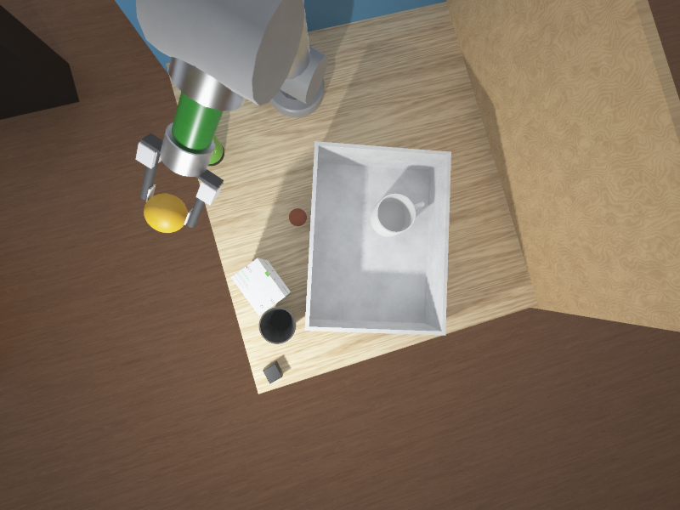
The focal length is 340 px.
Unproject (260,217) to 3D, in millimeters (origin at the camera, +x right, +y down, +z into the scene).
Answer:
(-193, -92, 829)

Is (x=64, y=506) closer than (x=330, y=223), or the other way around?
(x=330, y=223)

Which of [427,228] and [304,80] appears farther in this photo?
[427,228]

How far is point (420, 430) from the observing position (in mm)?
1589

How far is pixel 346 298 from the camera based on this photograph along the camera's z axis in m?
0.833

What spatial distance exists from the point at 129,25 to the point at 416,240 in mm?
1700

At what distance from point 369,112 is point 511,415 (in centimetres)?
154.9

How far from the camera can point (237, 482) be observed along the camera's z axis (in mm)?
1512

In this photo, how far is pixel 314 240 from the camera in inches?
32.84

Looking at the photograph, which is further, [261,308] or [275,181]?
[275,181]

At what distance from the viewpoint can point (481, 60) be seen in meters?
0.824

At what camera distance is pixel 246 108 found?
0.839 meters

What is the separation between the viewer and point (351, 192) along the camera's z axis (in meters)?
0.847

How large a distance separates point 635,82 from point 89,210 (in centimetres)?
185.1

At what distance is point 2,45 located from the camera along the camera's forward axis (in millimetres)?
1153

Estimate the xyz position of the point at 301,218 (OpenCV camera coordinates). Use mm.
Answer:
(-90, -86, 797)

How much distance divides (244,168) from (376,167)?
0.327 m

